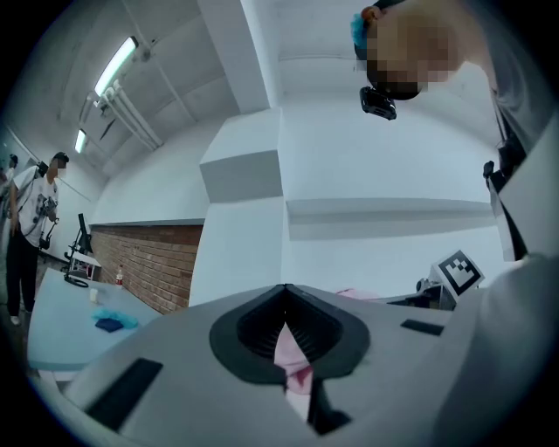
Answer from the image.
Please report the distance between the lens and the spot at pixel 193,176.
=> about 89 cm
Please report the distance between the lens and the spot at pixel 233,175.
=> about 57 cm
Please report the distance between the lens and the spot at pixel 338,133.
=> about 76 cm
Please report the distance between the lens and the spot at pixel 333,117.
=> about 87 cm
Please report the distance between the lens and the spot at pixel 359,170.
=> about 61 cm
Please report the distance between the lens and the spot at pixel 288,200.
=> about 60 cm
